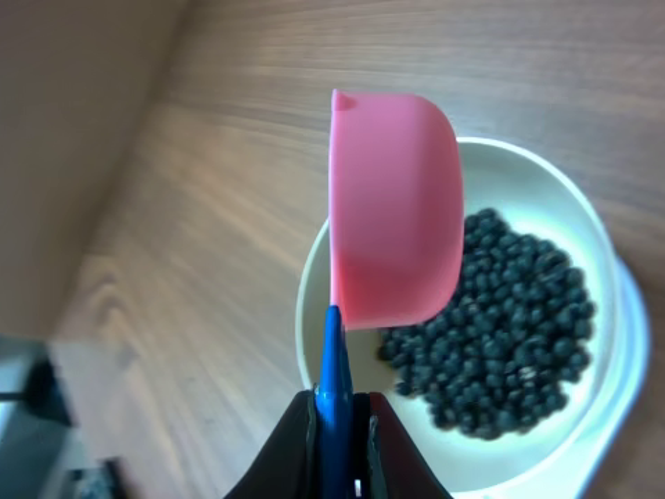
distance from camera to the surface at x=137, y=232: 71.2 cm
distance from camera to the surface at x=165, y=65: 80.0 cm
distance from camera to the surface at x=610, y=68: 27.8 cm
